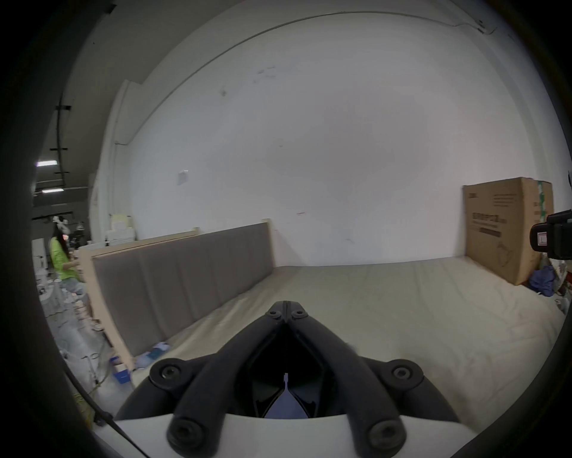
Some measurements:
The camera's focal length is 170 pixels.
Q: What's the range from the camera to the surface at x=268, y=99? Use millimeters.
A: 1196 mm from the camera.
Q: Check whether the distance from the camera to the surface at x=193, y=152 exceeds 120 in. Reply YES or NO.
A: NO
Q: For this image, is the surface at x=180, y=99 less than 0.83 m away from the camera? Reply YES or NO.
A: NO
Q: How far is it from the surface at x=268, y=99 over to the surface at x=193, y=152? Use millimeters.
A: I get 981 mm.
